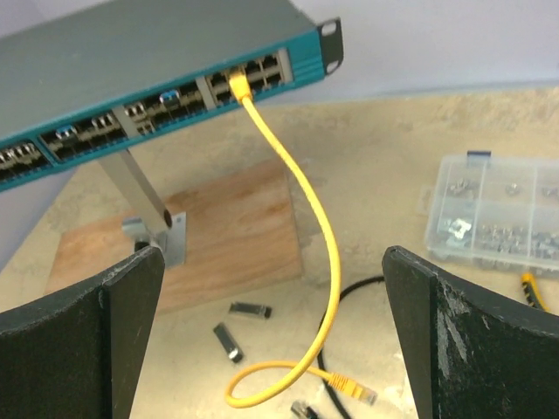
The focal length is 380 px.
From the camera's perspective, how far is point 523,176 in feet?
1.397

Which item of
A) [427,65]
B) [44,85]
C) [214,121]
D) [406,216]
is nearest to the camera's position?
[44,85]

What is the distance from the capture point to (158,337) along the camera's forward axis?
0.505m

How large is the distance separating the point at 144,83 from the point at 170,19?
0.128m

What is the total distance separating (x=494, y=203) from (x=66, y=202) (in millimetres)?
768

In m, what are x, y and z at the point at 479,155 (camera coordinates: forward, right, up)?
(0.458, 0.241, 0.065)

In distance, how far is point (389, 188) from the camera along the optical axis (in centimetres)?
52.4

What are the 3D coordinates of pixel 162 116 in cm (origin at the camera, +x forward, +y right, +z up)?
(30.0, -9.3, 7.4)

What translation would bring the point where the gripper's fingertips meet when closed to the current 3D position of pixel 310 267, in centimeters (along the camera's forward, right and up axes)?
(34.4, 4.3, -4.7)

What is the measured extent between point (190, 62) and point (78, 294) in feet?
0.780

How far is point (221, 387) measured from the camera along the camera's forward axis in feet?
1.424

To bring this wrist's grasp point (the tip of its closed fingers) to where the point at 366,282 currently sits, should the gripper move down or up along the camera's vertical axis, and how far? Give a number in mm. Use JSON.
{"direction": "down", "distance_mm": 59}

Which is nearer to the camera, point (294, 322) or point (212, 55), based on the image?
point (212, 55)

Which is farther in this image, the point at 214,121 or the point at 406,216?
the point at 214,121

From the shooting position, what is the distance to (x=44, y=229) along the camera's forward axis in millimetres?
748

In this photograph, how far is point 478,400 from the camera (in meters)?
0.080

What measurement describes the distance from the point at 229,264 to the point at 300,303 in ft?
0.389

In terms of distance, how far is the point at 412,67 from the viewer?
2.033 feet

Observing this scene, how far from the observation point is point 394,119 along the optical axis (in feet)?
1.972

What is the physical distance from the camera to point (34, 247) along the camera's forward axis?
0.721 metres

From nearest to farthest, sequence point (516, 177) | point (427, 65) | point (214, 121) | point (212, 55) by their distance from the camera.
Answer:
1. point (212, 55)
2. point (516, 177)
3. point (427, 65)
4. point (214, 121)

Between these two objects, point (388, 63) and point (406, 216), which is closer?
point (406, 216)

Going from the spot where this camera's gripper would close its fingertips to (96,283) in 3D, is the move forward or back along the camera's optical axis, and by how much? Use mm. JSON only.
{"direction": "back", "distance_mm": 40}

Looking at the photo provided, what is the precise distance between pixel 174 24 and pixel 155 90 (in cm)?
11.8

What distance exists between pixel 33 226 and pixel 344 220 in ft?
2.173

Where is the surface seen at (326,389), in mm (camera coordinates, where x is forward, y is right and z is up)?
(395, 49, -190)

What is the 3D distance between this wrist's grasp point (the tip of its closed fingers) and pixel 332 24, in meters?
0.222
